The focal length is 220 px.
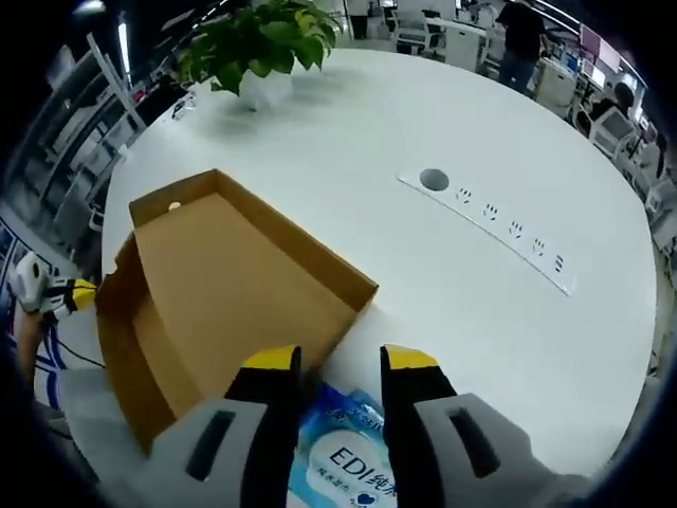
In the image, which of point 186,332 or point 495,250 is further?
point 495,250

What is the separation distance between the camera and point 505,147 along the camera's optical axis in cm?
28.3

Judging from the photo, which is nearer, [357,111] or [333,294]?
[333,294]

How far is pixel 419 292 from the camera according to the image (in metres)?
0.212

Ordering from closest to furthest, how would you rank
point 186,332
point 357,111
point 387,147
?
1. point 186,332
2. point 387,147
3. point 357,111

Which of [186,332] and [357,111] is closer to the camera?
[186,332]

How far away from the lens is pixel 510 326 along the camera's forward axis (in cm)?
17.4

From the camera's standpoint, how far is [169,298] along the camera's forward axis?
0.534ft

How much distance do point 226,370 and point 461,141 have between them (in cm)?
43.0

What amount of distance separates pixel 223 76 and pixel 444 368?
0.554 meters

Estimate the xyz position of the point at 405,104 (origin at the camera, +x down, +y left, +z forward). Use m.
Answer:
(-0.297, -0.135, 0.369)

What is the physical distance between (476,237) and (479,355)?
0.132m

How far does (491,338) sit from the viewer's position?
0.573ft

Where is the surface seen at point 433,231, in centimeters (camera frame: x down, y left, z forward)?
(-2.2, -10.7, 23.9)

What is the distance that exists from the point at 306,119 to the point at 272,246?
0.972 feet

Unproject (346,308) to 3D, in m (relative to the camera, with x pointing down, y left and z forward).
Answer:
(0.055, -0.007, 0.204)

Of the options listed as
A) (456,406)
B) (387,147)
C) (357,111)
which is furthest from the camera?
(357,111)

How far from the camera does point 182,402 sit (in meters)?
0.105

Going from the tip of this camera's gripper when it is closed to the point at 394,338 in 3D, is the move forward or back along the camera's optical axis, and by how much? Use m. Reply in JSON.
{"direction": "forward", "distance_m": 0.069}

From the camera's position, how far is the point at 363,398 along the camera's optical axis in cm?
17.4

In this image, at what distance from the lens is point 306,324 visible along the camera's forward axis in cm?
18.4

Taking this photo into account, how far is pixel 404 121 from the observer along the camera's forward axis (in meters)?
0.340

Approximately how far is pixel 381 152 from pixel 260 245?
8.55 inches

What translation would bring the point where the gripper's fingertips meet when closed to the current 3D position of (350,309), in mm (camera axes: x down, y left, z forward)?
(0, 1, 76)

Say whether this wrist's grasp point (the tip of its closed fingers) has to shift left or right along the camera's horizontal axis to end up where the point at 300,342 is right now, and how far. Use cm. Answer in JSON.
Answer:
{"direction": "left", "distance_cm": 4.3}

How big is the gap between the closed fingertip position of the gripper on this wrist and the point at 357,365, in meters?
0.083

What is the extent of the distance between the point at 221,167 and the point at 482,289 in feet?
1.519
